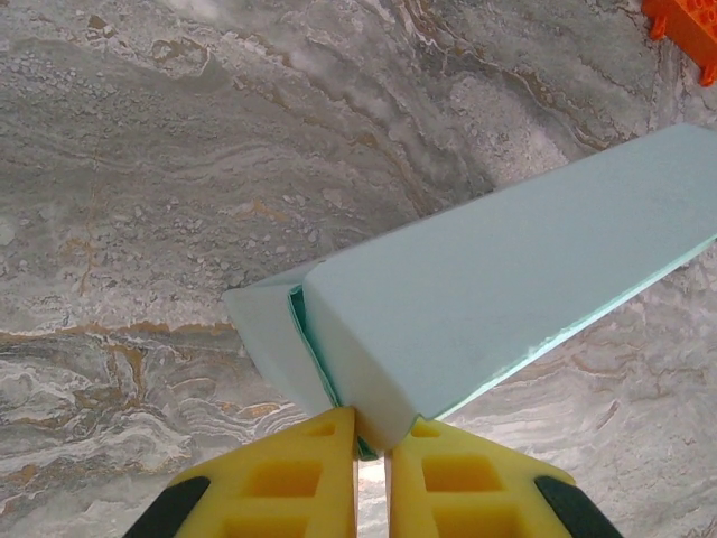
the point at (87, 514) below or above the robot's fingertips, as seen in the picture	below
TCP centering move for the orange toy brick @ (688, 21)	223mm right, 97mm up
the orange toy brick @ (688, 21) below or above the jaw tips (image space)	above
